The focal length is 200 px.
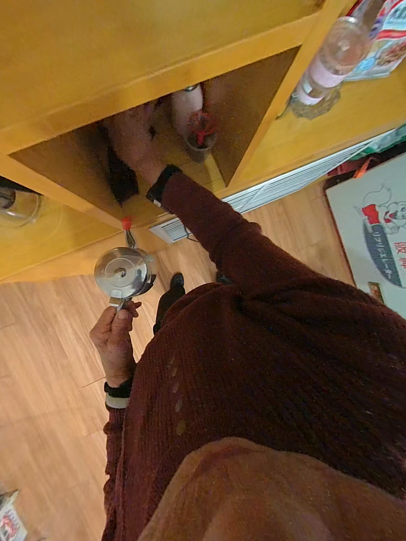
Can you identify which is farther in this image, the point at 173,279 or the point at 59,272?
the point at 173,279

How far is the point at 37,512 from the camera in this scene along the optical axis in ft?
4.780

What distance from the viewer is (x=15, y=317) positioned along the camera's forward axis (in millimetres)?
1401

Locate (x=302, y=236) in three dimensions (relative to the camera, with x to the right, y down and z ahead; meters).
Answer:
(0.743, -0.253, 1.522)

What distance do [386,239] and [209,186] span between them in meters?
1.117

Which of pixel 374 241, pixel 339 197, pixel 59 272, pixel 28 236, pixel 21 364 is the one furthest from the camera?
pixel 21 364

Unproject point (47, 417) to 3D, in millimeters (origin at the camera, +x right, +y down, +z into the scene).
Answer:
(-1099, 1040, 1462)

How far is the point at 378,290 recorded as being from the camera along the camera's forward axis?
129.5cm

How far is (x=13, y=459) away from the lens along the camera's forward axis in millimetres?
1459

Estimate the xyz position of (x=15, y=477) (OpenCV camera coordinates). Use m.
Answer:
(-1.326, 1.461, 1.458)

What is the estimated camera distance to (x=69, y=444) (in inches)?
58.61

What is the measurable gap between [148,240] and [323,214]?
4.162ft

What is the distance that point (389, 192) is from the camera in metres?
0.987

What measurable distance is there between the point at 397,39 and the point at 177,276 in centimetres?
122.6

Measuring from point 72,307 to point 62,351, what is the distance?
318mm

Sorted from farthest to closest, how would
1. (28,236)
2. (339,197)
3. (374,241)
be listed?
1. (339,197)
2. (374,241)
3. (28,236)

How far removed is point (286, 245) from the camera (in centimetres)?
158.7

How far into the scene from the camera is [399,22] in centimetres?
39.2

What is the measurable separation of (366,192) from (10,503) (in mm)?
2994

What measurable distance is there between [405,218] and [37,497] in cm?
288.1

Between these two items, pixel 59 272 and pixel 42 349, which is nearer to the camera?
pixel 59 272

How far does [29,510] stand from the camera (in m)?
1.453
